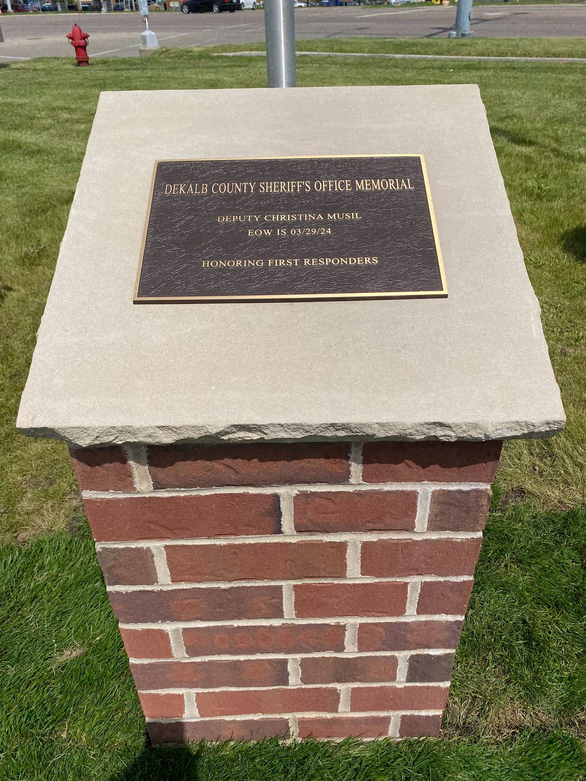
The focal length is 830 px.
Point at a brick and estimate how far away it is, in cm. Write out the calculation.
Pixel: (248, 464)
Edges: (149, 467), (349, 462)
Apparent span = sqrt((349 - 149)^2 + (467 - 462)^2) = 200 px
Physical span: about 20.3 cm
Depth = focal length * physical span / apparent span = 830 * 20.3 / 200 = 84.2 cm
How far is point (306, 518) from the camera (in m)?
0.88
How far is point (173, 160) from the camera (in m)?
0.94
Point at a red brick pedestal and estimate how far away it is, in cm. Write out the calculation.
Pixel: (291, 582)
Edges: (106, 579), (472, 582)
Apparent span = sqrt((472 - 106)^2 + (582 - 579)^2) = 366 px
Physical span: about 40.6 cm
Depth = focal length * physical span / apparent span = 830 * 40.6 / 366 = 92.1 cm
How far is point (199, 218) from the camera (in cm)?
91.8
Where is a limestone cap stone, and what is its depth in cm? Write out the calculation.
Pixel: (290, 342)
Edges: (48, 299), (528, 287)
Apparent span = sqrt((528 - 48)^2 + (299 - 287)^2) = 480 px
Physical span: about 49.1 cm
Depth = focal length * physical span / apparent span = 830 * 49.1 / 480 = 84.9 cm
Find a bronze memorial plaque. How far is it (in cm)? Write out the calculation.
Pixel: (291, 230)
Edges: (145, 234), (436, 227)
Apparent span = sqrt((436 - 145)^2 + (234 - 227)^2) = 291 px
Physical span: about 31.8 cm
Depth = focal length * physical span / apparent span = 830 * 31.8 / 291 = 90.7 cm
